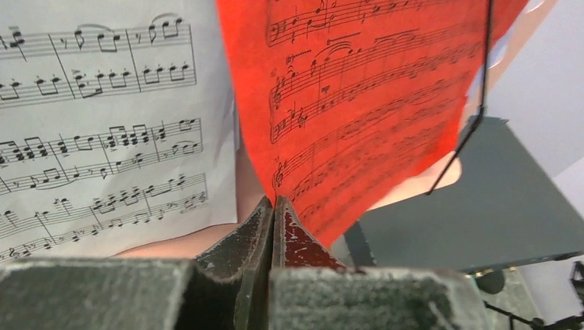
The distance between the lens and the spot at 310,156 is 16 centimeters.
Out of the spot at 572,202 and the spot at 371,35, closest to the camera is the spot at 371,35.
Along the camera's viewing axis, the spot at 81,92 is 12 centimeters out.
